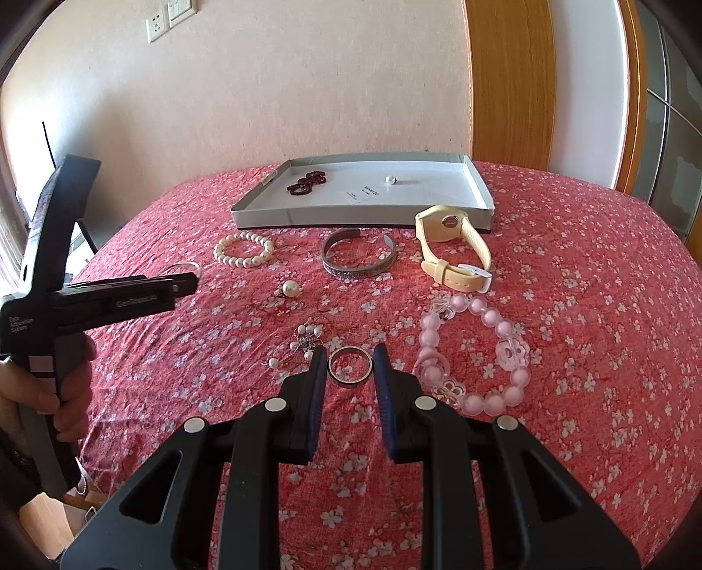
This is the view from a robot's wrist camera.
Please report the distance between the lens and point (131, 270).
The camera is 290 millimeters from point (131, 270).

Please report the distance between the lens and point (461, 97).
The camera is 351 millimeters from point (461, 97).

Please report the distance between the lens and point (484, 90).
The camera is 319 millimeters from point (484, 90).

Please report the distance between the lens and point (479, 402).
The camera is 124 millimeters from point (479, 402).

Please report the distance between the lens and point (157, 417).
The camera is 140 millimeters from point (157, 417).

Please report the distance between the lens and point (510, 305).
The camera is 176 millimeters from point (510, 305).

